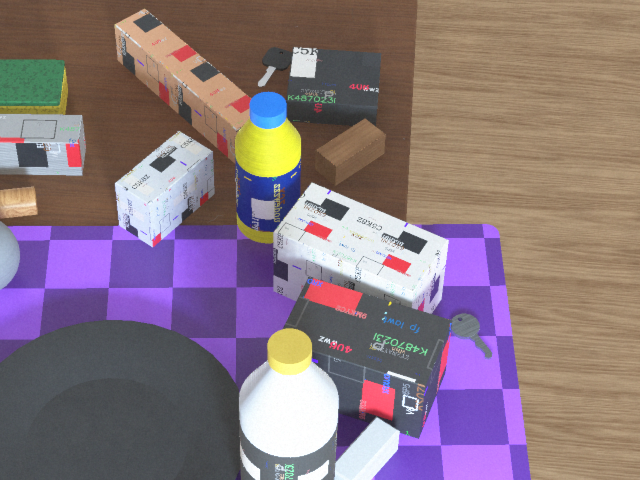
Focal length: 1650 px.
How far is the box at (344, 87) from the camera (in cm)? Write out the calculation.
Actual size ≈ 8.3 cm
Endpoints: (288, 84), (378, 90)
Apparent size = √((378 - 288)² + (90 - 84)²) = 90 px
Distance = focal length × actual size / apparent size = 1650 × 8.3 / 90 = 152.2 cm
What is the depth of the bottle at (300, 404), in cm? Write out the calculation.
Actual size ≈ 6.8 cm
Endpoints: (239, 404), (337, 404)
Apparent size = 337 - 239 = 98 px
Distance = focal length × actual size / apparent size = 1650 × 6.8 / 98 = 114.5 cm
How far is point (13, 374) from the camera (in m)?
1.312
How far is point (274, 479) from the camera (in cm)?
116.7
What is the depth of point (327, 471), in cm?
118.3
